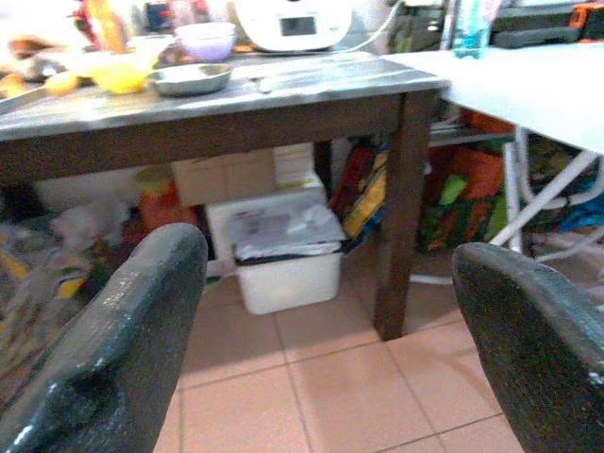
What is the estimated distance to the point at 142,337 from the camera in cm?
6.3

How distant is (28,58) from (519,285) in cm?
107.2

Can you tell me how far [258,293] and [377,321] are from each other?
35.5 centimetres

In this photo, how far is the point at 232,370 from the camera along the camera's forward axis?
102.8 centimetres

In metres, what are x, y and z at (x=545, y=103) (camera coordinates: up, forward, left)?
(0.172, 0.538, -0.332)

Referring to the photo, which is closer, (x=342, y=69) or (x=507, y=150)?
(x=342, y=69)

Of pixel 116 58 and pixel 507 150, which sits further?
pixel 507 150

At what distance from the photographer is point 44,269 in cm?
102.6

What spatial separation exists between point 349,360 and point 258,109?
0.71 meters

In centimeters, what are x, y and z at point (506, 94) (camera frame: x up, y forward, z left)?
(20.6, 60.2, -31.2)

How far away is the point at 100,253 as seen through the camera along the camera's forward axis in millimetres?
1186

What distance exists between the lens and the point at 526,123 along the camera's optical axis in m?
0.58

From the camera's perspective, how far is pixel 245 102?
0.61 meters

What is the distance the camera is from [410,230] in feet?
2.96

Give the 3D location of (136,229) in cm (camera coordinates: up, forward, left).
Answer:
(-1.5, 122.1, 55.1)

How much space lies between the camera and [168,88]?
63.6cm

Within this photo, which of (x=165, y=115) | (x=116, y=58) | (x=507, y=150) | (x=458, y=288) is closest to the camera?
(x=458, y=288)

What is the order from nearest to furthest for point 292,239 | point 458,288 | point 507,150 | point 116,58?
point 458,288 < point 116,58 < point 507,150 < point 292,239

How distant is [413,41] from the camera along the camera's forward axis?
1183mm

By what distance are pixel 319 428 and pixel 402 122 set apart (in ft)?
2.31

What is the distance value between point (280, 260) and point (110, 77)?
0.60m

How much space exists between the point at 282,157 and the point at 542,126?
807 mm
